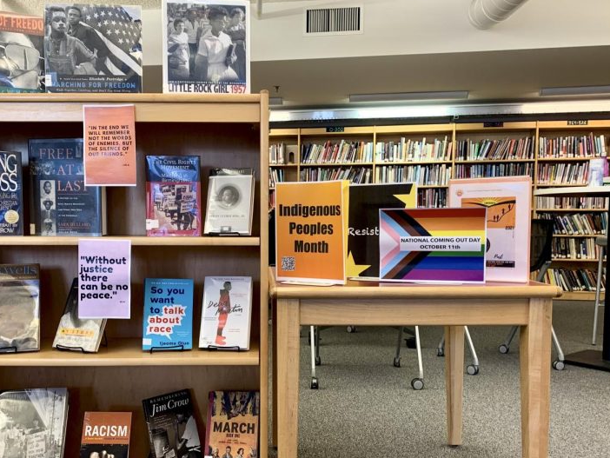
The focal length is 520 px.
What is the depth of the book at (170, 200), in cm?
155.5
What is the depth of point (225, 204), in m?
1.55
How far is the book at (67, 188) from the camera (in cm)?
156.7
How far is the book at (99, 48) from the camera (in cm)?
145.6
